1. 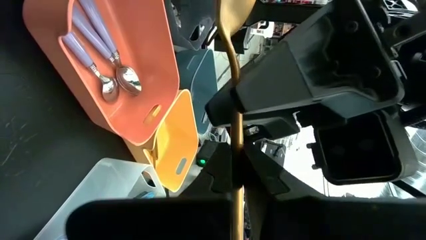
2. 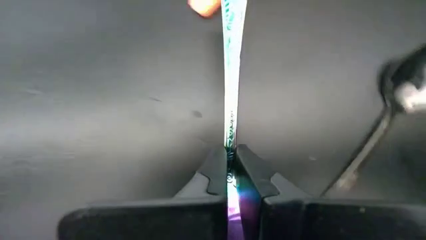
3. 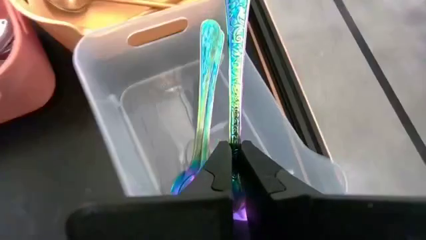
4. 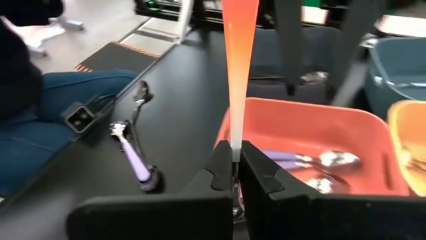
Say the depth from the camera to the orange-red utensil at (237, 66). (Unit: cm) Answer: 8.2cm.
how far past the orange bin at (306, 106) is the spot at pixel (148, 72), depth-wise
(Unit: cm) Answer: 24.5cm.
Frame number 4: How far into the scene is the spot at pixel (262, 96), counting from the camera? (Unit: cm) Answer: 38.3cm.
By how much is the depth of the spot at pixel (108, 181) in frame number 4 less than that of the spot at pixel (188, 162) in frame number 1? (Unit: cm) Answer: 15.8cm.
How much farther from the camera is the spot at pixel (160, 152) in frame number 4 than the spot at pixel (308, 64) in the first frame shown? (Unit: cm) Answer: 28.5cm.
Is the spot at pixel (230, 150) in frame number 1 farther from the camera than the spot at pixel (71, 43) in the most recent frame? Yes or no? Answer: No.
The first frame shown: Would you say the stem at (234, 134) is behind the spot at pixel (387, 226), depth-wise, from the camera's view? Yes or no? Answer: Yes.
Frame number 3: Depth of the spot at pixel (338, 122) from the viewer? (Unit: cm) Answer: 120.6cm.
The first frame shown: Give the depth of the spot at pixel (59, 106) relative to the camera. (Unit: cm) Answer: 26.1cm.
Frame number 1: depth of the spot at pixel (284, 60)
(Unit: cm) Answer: 9.9cm.
